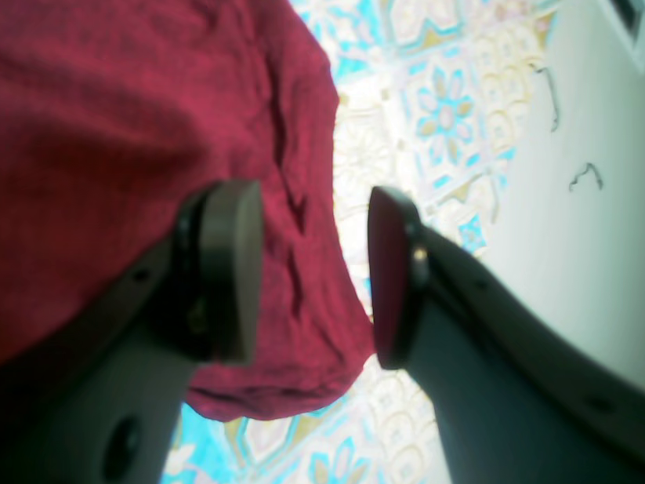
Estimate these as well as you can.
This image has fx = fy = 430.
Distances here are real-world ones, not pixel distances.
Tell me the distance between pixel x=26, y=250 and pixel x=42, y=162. About 0.034 m
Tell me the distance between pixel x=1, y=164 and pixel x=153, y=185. About 0.055 m
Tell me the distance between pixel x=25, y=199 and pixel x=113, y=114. About 0.047 m
